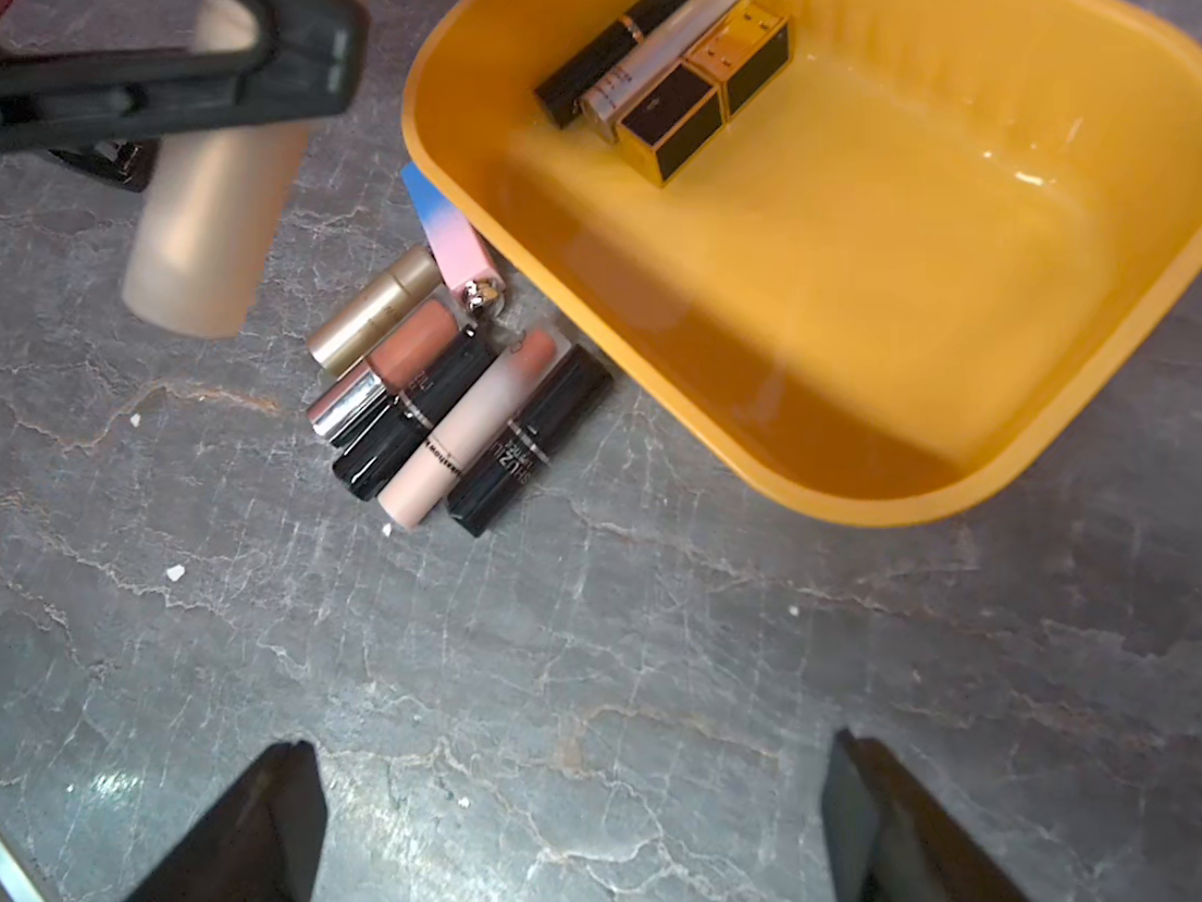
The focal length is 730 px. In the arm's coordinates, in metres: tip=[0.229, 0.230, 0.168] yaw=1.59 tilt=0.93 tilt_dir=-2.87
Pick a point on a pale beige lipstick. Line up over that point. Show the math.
Pale beige lipstick: at (202, 229)
Spot straight below the gripper: (721, 752)
Offset right in the picture ≈ -0.056 m
Offset up in the picture ≈ 0.075 m
Picture right, in the arm's axes = (cos(yaw), sin(yaw)) = (cos(1.59), sin(1.59)) = (-0.019, 1.000)
Picture up, in the arm's axes = (-sin(yaw), cos(yaw)) = (-1.000, -0.019)
Move = offset right × picture right + offset up × picture up = -0.056 × (-0.019, 1.000) + 0.075 × (-1.000, -0.019) = (-0.074, -0.057) m
New position = tip + move = (0.229, 0.230) + (-0.074, -0.057) = (0.155, 0.173) m
Distance to move = √((-0.074)² + (-0.057)²) = 0.093 m
Lined up before the move (within 0.02 m)? 0.093 ≥ 0.02, so no
